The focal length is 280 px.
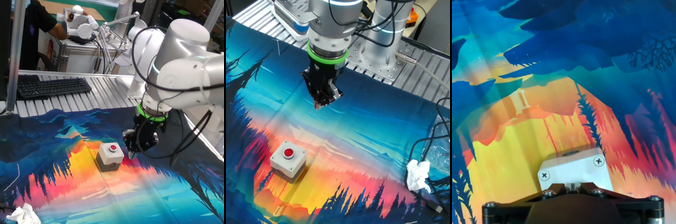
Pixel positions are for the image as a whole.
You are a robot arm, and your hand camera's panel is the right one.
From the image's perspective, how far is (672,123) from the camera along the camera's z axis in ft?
1.220

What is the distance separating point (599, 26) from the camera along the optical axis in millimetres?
371

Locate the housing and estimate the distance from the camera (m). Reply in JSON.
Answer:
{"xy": [574, 169], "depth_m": 0.302}

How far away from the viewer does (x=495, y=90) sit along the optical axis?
0.376 m

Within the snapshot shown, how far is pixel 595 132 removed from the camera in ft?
1.241

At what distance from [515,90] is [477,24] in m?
0.099

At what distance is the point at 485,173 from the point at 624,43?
25.7cm

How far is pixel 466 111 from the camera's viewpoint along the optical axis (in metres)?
0.382

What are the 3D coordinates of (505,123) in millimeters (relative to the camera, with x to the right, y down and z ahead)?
(-78, 15, 379)

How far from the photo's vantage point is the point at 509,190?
385 millimetres

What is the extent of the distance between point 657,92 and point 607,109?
0.229 ft

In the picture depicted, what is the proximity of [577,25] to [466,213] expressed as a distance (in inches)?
11.66

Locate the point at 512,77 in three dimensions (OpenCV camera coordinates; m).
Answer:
(-0.069, -0.046, 0.377)

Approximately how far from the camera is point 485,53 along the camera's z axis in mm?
376

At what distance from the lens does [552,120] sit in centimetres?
38.0
